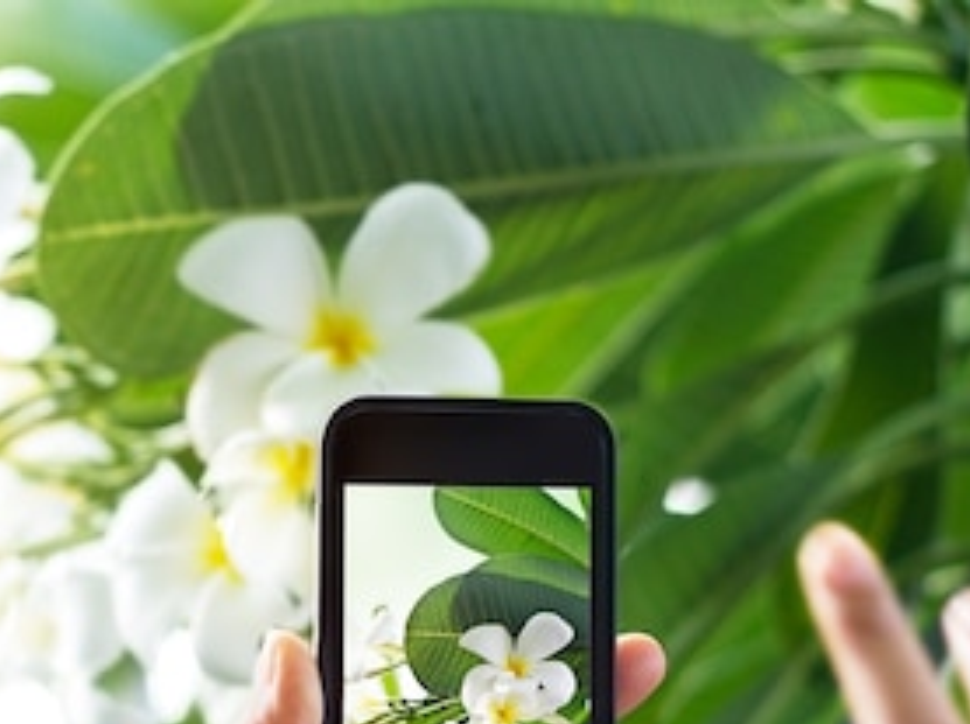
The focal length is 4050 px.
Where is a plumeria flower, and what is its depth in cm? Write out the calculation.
Pixel: (337, 316)
Edges: (194, 379), (488, 257)
Size in pixels = √((488 - 194)² + (379 - 257)²) = 318 px
True size ≈ 7.5 cm
Depth = focal length · true size / size in pixels = 4050 · 7.5 / 318 = 95.5 cm
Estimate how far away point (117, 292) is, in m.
0.973
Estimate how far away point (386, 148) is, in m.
0.978
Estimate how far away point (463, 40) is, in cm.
98.0
